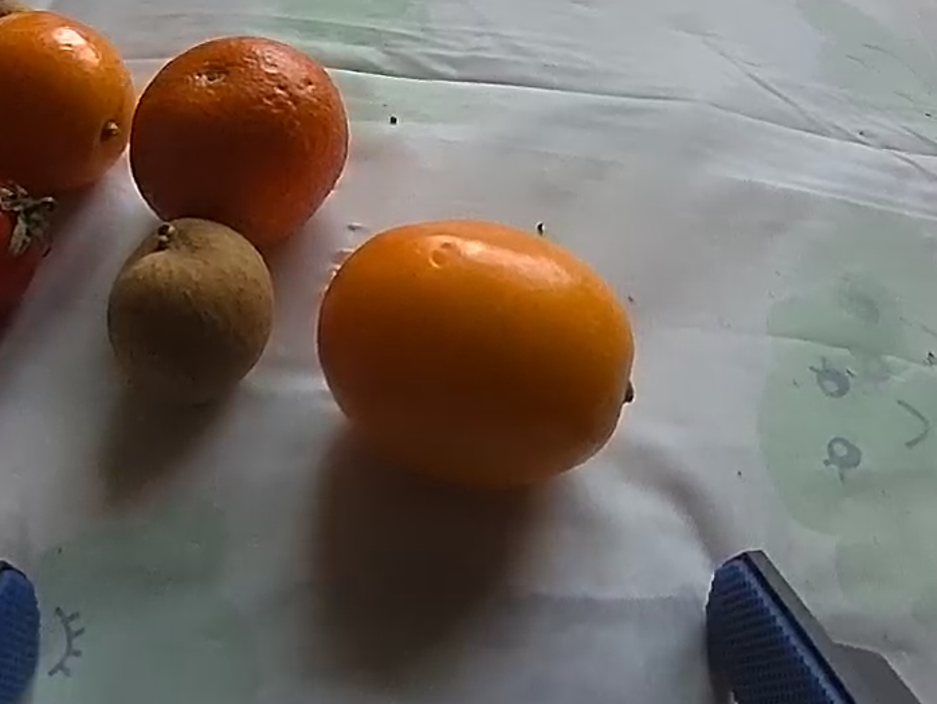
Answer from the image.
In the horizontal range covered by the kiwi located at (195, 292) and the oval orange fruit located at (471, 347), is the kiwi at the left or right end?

left

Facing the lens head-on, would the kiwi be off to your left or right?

right

